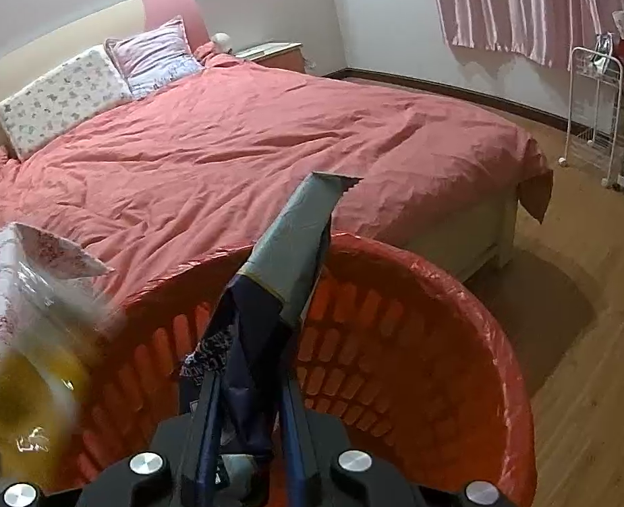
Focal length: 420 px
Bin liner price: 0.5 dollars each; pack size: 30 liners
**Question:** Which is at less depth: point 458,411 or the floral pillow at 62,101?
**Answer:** point 458,411

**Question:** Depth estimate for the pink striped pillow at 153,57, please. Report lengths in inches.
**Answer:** 77.8

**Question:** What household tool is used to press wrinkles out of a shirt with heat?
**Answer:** A clothes iron

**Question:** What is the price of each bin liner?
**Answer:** 0.5 dollars

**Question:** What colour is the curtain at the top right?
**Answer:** The curtain is pink.

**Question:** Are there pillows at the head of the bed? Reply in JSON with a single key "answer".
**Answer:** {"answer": "yes"}

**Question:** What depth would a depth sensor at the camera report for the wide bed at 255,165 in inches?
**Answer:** 39.5

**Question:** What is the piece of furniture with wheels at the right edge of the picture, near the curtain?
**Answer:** A white wire cart

